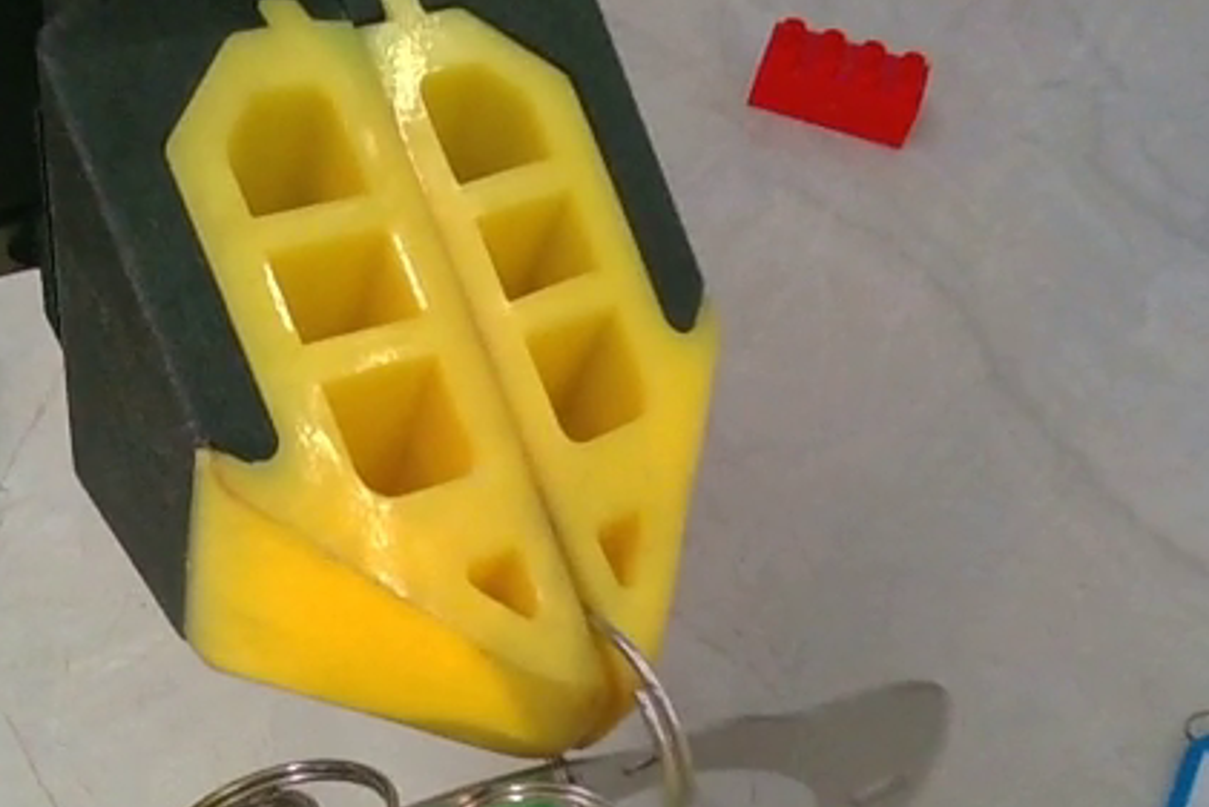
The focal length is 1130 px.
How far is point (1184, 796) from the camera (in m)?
0.305
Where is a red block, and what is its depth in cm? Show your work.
Location: (817, 76)
Opposite edges: (766, 60), (921, 104)
Size in pixels = sqrt((921 - 766)**2 + (104 - 60)**2) = 161 px
True size ~ 6.1 cm
Distance = focal length * true size / size in pixels = 1130 * 6.1 / 161 = 42.8 cm
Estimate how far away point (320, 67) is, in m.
0.093
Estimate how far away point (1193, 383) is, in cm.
38.8
